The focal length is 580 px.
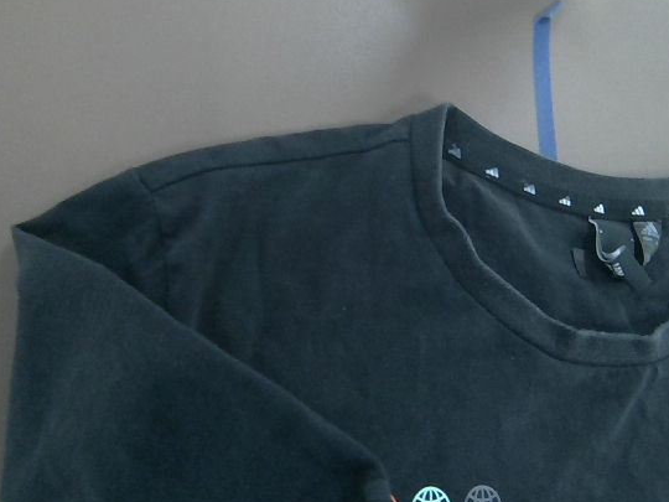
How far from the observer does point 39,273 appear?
0.208 meters

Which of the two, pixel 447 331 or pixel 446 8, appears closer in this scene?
pixel 447 331

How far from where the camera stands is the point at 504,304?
0.255m

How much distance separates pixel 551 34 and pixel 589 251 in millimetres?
119

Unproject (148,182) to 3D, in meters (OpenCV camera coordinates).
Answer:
(-0.074, -0.027, 0.232)

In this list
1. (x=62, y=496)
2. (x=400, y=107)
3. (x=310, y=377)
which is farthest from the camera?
(x=400, y=107)

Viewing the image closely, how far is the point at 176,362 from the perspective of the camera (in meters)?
0.201

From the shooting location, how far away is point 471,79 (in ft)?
0.948

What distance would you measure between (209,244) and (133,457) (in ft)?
0.275

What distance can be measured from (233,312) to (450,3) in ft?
0.631

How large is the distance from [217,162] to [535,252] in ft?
0.495

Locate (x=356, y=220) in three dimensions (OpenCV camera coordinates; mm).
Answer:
(9, -13, 251)

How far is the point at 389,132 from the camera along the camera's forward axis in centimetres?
26.2

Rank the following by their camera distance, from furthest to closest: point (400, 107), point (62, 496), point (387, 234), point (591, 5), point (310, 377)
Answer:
point (591, 5) > point (400, 107) > point (387, 234) > point (310, 377) > point (62, 496)

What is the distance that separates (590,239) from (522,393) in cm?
8.7

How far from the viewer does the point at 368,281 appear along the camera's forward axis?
0.247 m

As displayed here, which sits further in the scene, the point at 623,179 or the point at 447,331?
the point at 623,179

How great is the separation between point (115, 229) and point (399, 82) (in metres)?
0.147

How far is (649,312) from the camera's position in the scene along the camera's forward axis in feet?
0.920

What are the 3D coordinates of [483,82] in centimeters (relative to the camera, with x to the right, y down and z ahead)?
(7.5, -8.5, 29.0)

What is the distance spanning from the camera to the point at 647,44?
0.323m

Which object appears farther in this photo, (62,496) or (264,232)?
(264,232)

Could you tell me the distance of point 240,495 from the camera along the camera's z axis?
0.196 m
